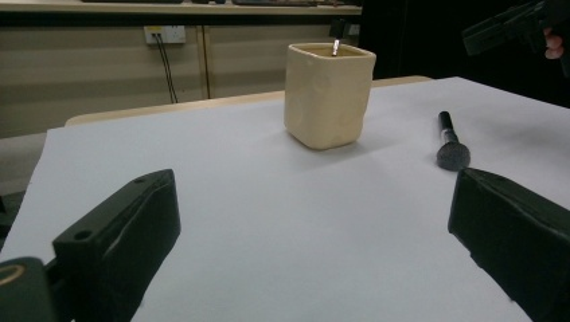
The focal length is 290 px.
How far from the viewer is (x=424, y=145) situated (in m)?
0.376

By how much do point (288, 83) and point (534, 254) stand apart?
1.013 ft

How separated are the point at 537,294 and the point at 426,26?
1.518 meters

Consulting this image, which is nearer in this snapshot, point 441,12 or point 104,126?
point 104,126

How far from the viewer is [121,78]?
129.0 cm

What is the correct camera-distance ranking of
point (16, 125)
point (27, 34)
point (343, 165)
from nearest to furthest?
point (343, 165) < point (27, 34) < point (16, 125)

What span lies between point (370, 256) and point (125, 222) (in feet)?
0.616

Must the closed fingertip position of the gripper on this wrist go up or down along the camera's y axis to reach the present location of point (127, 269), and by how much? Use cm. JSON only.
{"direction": "down", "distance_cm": 1.7}

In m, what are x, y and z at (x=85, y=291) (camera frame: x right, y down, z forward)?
(-0.040, 0.026, 0.058)

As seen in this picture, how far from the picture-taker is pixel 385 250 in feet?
0.726

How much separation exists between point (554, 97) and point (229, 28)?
1.334 meters

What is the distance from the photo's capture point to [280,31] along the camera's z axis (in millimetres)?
1591

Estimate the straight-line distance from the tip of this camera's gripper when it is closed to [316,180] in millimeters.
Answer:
186

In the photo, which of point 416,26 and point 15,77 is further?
point 416,26

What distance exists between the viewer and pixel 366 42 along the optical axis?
1.404 metres

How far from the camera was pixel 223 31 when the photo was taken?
1.448 meters

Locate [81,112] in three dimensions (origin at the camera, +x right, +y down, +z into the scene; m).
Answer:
(-0.897, -0.216, 1.270)

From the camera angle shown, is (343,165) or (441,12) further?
(441,12)

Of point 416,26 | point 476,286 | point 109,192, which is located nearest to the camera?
point 476,286

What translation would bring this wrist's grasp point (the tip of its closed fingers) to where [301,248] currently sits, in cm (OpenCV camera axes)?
(0.2, 5.8, 10.5)

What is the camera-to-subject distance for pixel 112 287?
6.0 centimetres

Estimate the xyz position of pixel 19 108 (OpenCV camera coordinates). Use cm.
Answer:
(-106.1, -21.2, 115.4)

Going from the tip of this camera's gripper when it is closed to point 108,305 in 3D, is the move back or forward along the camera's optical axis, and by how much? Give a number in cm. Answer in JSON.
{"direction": "back", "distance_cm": 5.4}

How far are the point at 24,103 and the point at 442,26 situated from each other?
68.94 inches

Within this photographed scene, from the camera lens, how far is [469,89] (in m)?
0.604

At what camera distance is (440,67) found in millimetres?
1288

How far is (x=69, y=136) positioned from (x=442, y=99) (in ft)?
1.949
